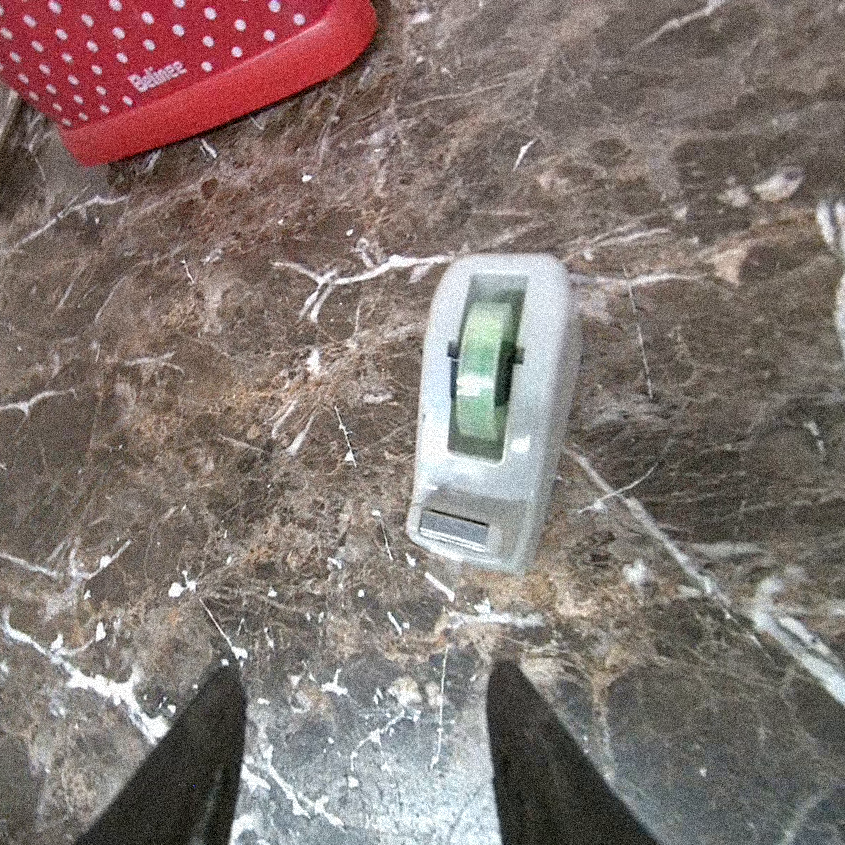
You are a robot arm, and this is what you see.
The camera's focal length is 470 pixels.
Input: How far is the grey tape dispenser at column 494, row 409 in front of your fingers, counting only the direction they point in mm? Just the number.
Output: 94
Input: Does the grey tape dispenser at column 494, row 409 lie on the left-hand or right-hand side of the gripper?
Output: right
